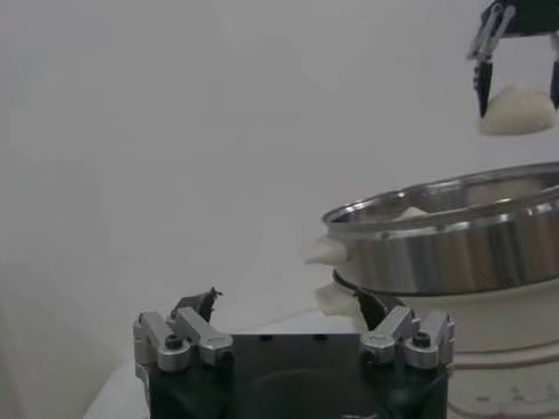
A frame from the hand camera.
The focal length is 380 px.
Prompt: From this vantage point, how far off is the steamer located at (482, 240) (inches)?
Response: 12.1

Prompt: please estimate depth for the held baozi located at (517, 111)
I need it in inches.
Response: 16.0

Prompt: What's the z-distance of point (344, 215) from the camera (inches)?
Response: 20.0

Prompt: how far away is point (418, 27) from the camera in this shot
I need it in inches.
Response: 29.5

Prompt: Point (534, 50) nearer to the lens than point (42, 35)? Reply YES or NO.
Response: NO

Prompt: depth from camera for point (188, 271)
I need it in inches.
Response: 27.9

